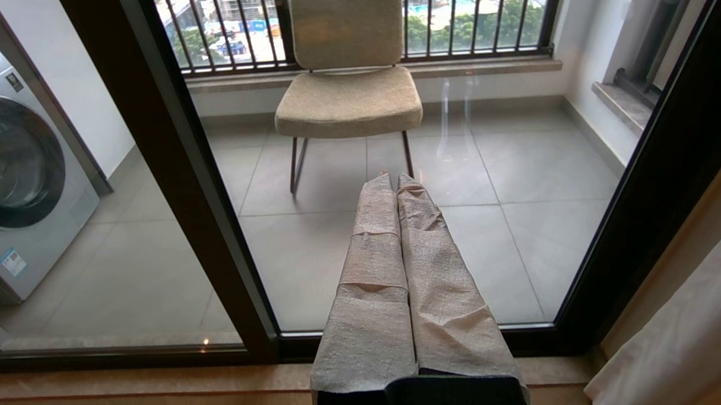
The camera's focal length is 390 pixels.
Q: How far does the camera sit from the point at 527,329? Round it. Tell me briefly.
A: Somewhere near 1.1 meters.
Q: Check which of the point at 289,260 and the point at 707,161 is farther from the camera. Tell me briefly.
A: It's the point at 289,260.
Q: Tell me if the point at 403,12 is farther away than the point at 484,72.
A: no
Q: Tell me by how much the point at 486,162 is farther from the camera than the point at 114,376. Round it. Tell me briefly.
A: 0.6 meters behind.
